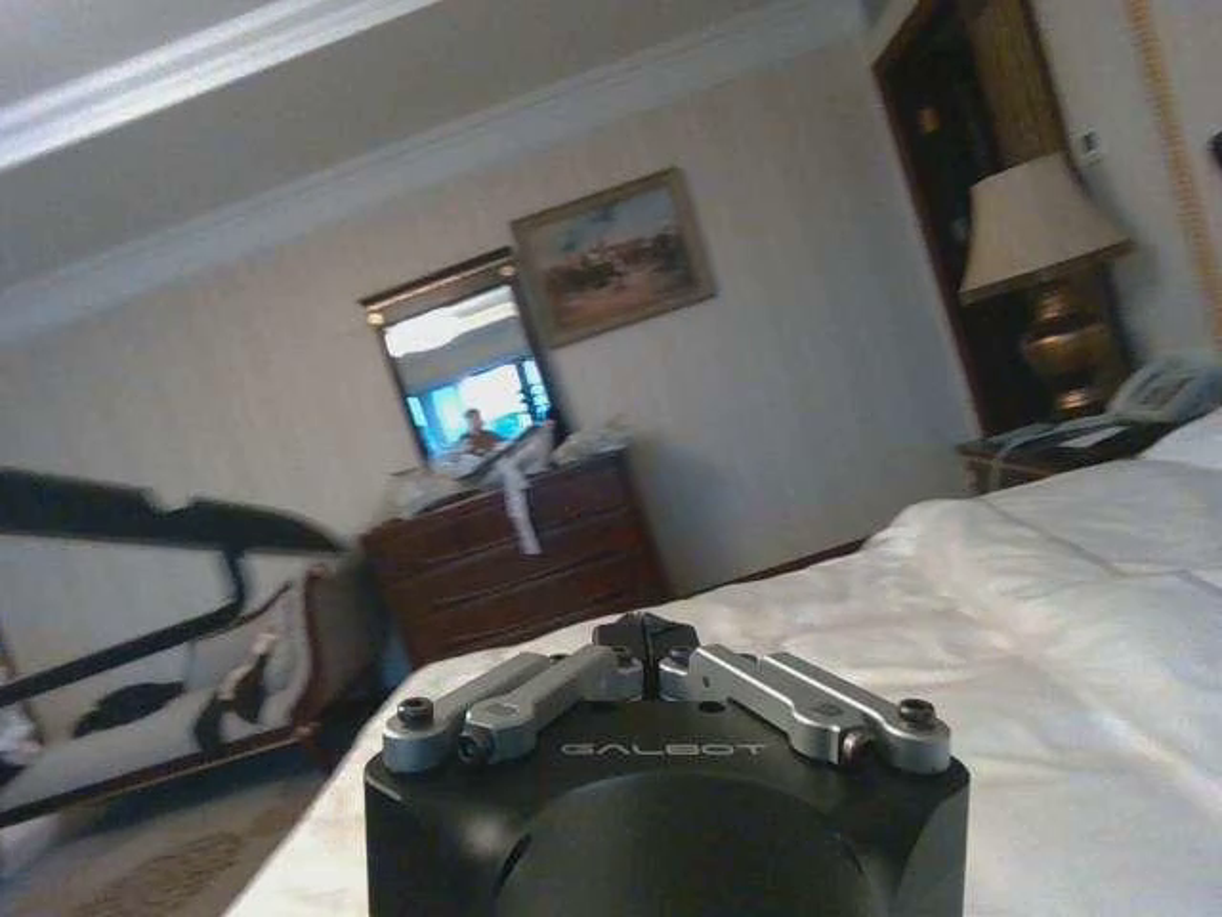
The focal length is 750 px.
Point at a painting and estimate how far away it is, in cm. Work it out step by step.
Position in the image: (608, 258)
Opposite edges: (528, 285), (697, 231)
Size in the image = √((697 − 528)² + (285 − 231)²) = 177 px
Real size ≈ 81.9 cm
Depth = focal length × real size ÷ size in the image = 750 × 81.9 ÷ 177 = 347.0 cm
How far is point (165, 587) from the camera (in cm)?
372.6
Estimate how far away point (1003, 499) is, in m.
1.36
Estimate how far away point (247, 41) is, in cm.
245.4
